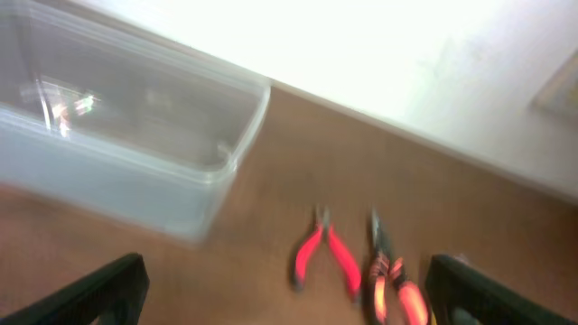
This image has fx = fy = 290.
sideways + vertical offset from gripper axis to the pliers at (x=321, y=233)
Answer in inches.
right 1.5, then down 5.3
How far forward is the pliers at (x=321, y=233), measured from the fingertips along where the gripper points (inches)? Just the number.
7.5
